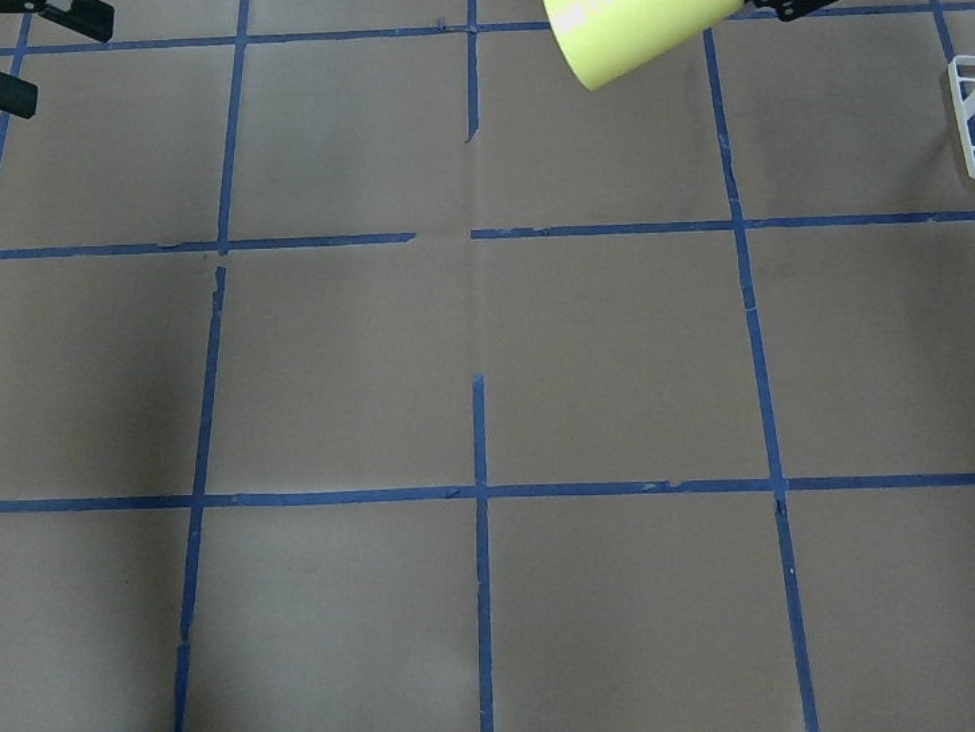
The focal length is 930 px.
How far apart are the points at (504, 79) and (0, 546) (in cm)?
62.9
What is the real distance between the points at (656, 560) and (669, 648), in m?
0.066
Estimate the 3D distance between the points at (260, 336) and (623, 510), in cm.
35.6
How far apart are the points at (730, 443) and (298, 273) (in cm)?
41.4
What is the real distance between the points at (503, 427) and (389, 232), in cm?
21.8
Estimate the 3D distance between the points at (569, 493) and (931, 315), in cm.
36.2
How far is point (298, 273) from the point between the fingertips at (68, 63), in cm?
37.7
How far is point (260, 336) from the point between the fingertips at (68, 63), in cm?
37.9
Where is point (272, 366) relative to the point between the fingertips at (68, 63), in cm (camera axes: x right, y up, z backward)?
5.3, -20.9, -31.3
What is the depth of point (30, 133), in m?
0.954
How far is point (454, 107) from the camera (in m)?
0.945
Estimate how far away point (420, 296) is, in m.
0.858
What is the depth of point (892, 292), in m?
0.837
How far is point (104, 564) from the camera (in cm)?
77.4
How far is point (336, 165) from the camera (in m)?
0.923
